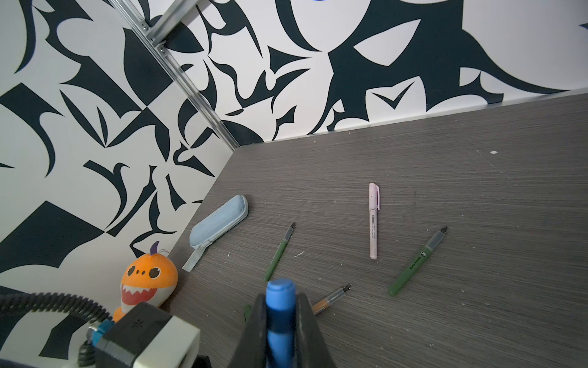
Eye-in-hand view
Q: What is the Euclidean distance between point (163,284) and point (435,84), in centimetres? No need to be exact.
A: 71 cm
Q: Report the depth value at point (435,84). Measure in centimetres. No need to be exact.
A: 42 cm
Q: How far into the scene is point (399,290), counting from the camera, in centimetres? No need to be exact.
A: 28 cm
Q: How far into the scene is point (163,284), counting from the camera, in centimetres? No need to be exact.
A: 47 cm
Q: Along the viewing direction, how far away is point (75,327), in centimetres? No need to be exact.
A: 51 cm
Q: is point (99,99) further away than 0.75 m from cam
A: No
